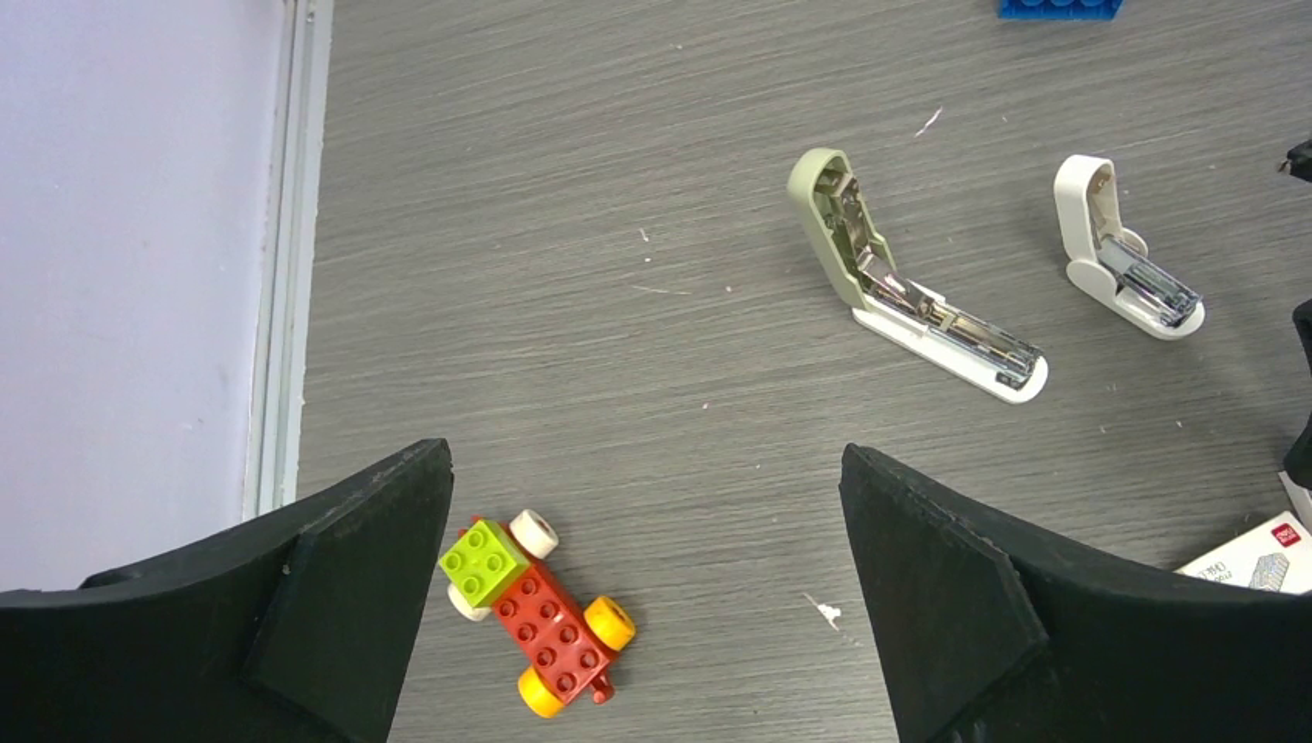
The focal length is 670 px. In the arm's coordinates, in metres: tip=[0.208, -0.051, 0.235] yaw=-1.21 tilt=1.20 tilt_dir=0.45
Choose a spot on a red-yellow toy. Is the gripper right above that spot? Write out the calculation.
Red-yellow toy: at (571, 641)
Where the gripper would land: (738, 535)
Gap right in the picture ≈ -0.083 m
Gap up in the picture ≈ -0.052 m
Picture right, in the arm's axes = (cos(yaw), sin(yaw)) = (cos(-1.21), sin(-1.21)) = (0.353, -0.936)
Picture up, in the arm's axes = (-sin(yaw), cos(yaw)) = (0.936, 0.353)
Move = gap right × picture right + gap up × picture up = -0.083 × (0.353, -0.936) + (-0.052) × (0.936, 0.353) = (-0.078, 0.059) m
New position = tip + move = (0.208, -0.051) + (-0.078, 0.059) = (0.130, 0.008) m
Distance to move = √((-0.078)² + 0.059²) = 0.098 m
Lined up (within 0.02 m)? 0.098 ≥ 0.02, so no
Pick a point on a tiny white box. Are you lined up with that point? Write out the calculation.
Tiny white box: at (1260, 561)
Where the gripper would land: (738, 535)
Gap right in the picture ≈ 0.231 m
Gap up in the picture ≈ -0.017 m
Picture right, in the arm's axes = (cos(yaw), sin(yaw)) = (cos(-1.21), sin(-1.21)) = (0.353, -0.936)
Picture up, in the arm's axes = (-sin(yaw), cos(yaw)) = (0.936, 0.353)
Move = gap right × picture right + gap up × picture up = 0.231 × (0.353, -0.936) + (-0.017) × (0.936, 0.353) = (0.066, -0.222) m
New position = tip + move = (0.208, -0.051) + (0.066, -0.222) = (0.274, -0.273) m
Distance to move = √(0.066² + (-0.222)²) = 0.232 m
Lined up (within 0.02 m)? 0.232 ≥ 0.02, so no
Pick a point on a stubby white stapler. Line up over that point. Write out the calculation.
Stubby white stapler: at (908, 313)
Where the gripper would land: (738, 535)
Gap right in the picture ≈ 0.095 m
Gap up in the picture ≈ 0.107 m
Picture right, in the arm's axes = (cos(yaw), sin(yaw)) = (cos(-1.21), sin(-1.21)) = (0.353, -0.936)
Picture up, in the arm's axes = (-sin(yaw), cos(yaw)) = (0.936, 0.353)
Move = gap right × picture right + gap up × picture up = 0.095 × (0.353, -0.936) + 0.107 × (0.936, 0.353) = (0.134, -0.051) m
New position = tip + move = (0.208, -0.051) + (0.134, -0.051) = (0.342, -0.102) m
Distance to move = √(0.134² + (-0.051)²) = 0.143 m
Lined up before moving (within 0.02 m)? 0.143 ≥ 0.02, so no
